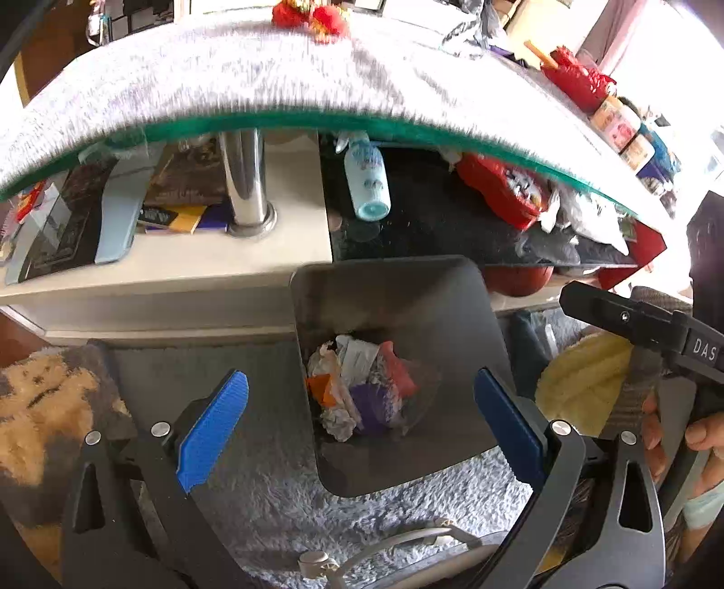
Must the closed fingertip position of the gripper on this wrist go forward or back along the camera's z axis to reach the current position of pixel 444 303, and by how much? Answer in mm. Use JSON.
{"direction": "forward", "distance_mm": 128}

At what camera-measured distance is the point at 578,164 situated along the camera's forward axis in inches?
6.07

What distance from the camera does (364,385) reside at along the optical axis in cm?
40.1

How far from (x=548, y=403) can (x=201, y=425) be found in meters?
0.514

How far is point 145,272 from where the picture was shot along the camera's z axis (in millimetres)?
201

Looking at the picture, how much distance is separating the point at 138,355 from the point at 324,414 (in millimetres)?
324

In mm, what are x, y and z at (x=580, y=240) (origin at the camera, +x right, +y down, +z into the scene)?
(450, -106, 442)

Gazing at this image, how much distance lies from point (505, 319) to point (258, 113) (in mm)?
576

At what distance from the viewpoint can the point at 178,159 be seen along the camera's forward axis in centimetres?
25.1

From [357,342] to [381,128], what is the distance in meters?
0.341

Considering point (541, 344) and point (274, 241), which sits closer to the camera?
point (274, 241)

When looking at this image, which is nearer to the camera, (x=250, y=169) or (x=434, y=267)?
(x=250, y=169)

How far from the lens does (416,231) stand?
1.013 ft

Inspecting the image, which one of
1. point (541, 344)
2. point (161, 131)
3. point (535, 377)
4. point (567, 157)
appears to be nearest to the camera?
point (161, 131)

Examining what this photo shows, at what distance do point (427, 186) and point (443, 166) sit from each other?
0.065 meters

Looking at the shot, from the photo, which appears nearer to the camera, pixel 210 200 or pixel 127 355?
pixel 210 200

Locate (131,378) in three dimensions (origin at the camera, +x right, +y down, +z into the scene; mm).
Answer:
(-379, 142, 324)

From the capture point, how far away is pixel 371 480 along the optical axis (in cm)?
17.7

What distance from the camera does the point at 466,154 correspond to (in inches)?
13.73

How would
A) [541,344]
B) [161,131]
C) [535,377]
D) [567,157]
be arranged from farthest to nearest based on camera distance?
[541,344], [535,377], [567,157], [161,131]

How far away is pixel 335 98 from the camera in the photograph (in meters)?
0.099

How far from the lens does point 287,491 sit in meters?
0.325

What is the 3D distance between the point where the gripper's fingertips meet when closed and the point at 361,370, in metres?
0.290

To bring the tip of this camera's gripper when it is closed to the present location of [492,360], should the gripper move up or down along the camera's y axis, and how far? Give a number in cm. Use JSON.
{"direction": "down", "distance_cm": 3.0}

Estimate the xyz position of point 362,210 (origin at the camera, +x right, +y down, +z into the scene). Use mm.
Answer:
(-1, -83, 277)

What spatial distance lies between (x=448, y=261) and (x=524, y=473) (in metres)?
0.229

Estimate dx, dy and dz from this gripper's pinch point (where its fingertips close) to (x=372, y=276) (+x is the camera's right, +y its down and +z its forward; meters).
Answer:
(0.008, -0.049, 0.116)
